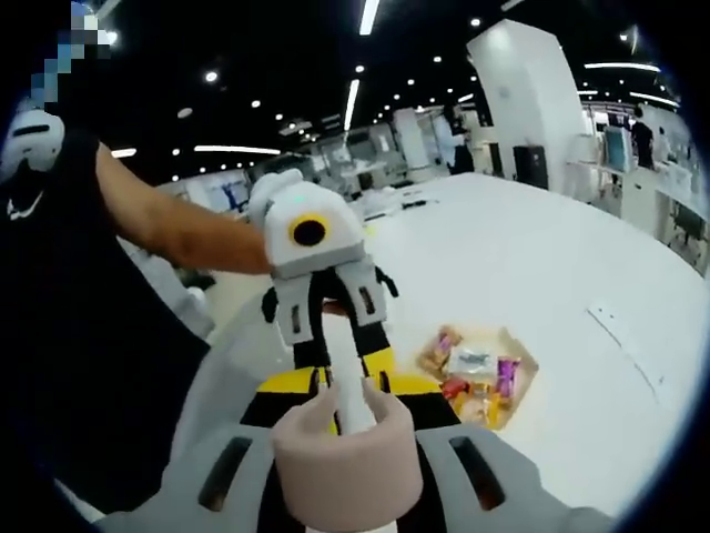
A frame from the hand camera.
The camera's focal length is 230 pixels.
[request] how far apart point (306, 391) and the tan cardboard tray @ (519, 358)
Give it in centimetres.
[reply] 36 cm
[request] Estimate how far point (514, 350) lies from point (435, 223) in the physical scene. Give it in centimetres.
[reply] 70 cm
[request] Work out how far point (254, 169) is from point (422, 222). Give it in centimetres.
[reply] 608 cm
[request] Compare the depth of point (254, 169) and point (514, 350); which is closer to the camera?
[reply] point (514, 350)
